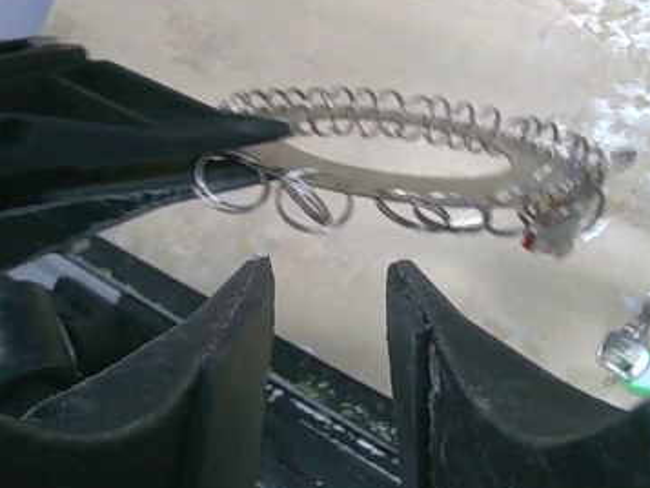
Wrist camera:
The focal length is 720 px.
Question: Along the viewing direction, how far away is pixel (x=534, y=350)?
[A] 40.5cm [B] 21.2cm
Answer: A

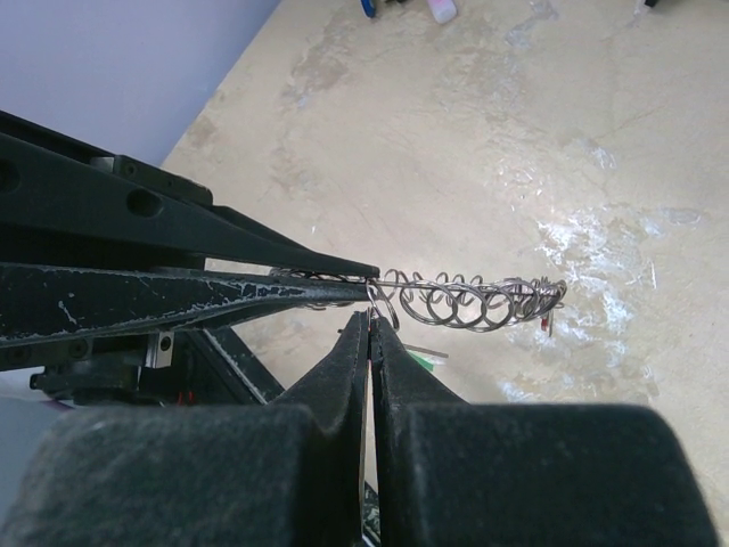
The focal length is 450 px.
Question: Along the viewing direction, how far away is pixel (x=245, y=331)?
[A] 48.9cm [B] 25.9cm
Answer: A

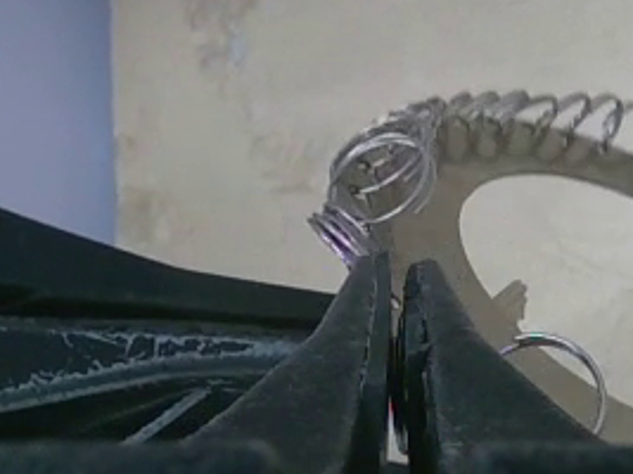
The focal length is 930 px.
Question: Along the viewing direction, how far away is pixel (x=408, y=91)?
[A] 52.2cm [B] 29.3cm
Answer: A

